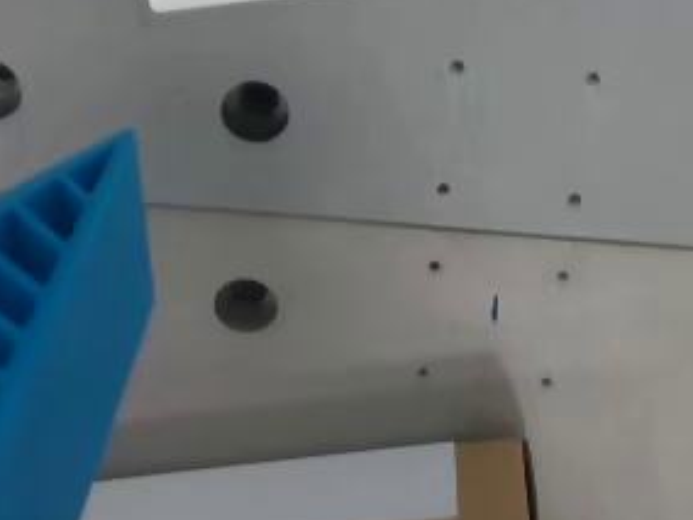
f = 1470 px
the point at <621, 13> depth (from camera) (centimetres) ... 37.1
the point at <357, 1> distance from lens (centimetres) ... 37.3
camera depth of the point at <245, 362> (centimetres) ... 43.1
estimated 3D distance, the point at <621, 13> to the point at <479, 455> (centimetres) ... 13.7
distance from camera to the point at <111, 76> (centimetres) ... 38.7
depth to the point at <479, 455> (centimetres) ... 43.0
